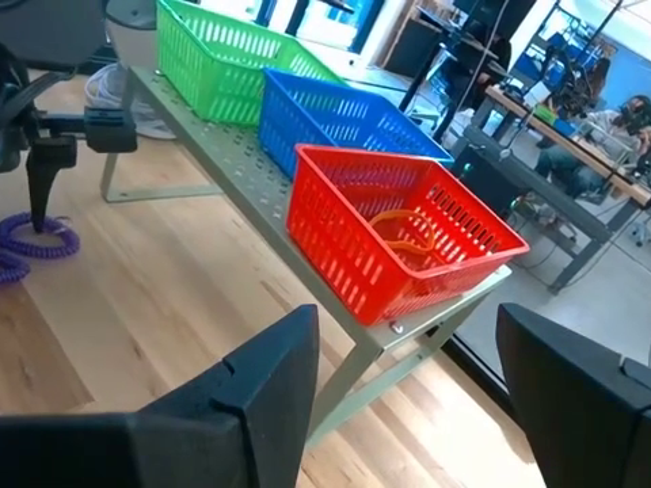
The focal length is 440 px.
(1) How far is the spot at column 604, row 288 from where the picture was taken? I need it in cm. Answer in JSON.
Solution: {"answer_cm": 318.7}
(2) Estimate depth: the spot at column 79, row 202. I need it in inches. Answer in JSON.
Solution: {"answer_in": 17.3}
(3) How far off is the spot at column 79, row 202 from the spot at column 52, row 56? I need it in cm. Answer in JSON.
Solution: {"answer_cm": 20.4}
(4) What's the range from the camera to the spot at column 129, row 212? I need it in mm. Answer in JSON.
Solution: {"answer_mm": 457}
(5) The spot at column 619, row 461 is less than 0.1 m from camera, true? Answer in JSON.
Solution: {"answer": true}
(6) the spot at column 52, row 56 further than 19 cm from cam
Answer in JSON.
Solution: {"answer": true}
